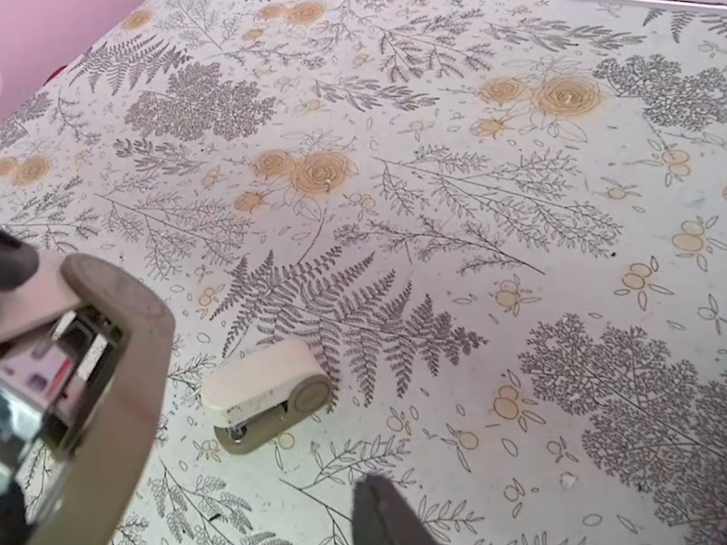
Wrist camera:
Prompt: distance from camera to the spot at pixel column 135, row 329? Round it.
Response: roughly 11 cm

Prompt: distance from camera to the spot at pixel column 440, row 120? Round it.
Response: roughly 47 cm

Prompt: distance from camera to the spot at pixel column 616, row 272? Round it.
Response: roughly 38 cm

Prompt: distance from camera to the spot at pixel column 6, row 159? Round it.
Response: roughly 54 cm

